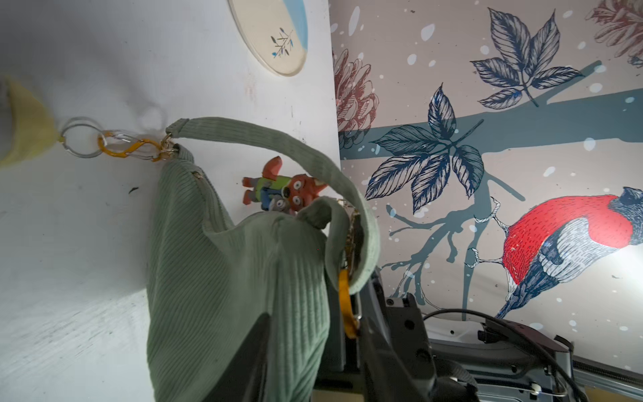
| depth separation point (145, 14) to point (212, 30) | 0.07 metres |
